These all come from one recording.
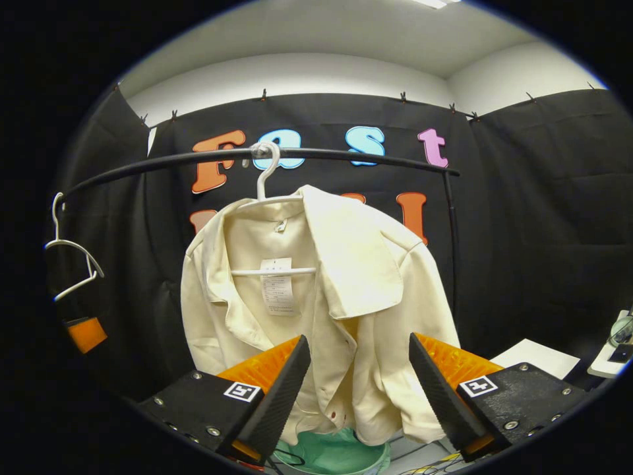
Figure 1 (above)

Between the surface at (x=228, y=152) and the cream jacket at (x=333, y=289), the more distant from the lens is the surface at (x=228, y=152).
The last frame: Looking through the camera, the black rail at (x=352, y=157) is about 328 mm away.
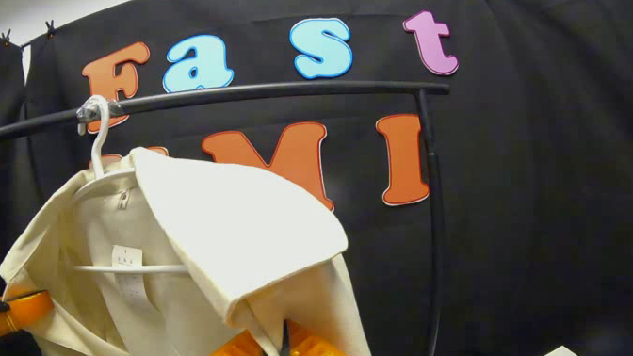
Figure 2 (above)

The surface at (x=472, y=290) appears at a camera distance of 1012 mm.
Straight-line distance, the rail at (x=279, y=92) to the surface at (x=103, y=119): 194 mm.
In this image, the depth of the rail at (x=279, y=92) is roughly 329 mm.
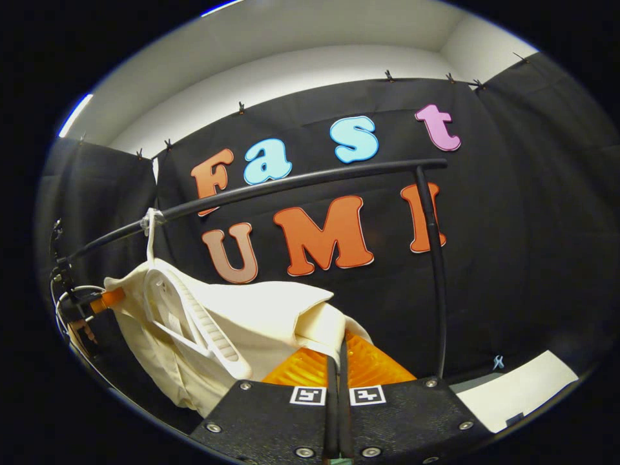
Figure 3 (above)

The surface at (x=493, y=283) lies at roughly 686 mm from the camera.
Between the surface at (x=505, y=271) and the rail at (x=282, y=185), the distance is 1127 mm.
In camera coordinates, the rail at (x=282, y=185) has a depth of 273 mm.
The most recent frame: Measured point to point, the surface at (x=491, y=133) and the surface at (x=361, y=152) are 773 mm apart.
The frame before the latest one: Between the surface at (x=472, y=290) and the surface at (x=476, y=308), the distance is 120 mm.
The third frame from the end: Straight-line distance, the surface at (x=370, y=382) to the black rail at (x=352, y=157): 403 mm.
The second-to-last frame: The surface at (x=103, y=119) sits 231 mm from the camera.
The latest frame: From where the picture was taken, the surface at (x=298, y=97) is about 870 mm away.
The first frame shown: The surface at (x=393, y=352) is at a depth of 206 mm.
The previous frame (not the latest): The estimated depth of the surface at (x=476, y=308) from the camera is 1022 mm.
